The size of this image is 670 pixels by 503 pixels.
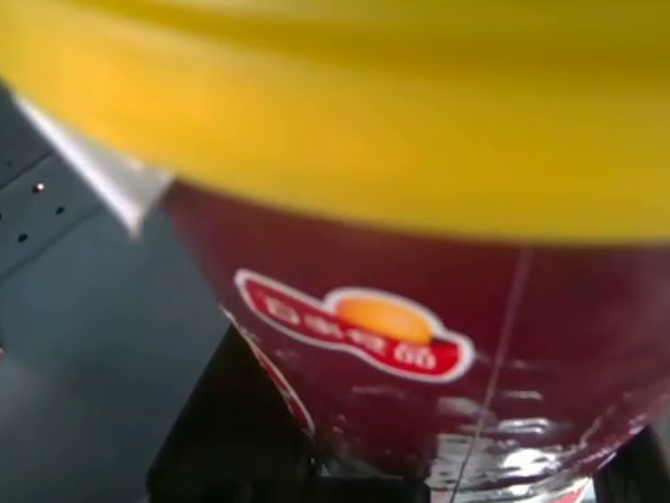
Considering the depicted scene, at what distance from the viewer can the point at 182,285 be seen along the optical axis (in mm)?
346

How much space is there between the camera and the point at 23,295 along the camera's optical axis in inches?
13.98

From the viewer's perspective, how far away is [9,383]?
331 mm

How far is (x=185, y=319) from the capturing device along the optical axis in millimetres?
336

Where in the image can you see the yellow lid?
(452,52)

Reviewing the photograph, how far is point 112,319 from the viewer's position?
1.121 feet

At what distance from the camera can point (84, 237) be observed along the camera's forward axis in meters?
0.369

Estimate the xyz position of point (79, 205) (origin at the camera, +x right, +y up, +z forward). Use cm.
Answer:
(-14.8, 2.7, 36.5)

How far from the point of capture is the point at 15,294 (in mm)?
356

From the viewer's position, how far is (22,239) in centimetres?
35.4

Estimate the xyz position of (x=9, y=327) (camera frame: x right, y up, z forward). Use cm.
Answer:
(-17.6, -4.1, 34.6)
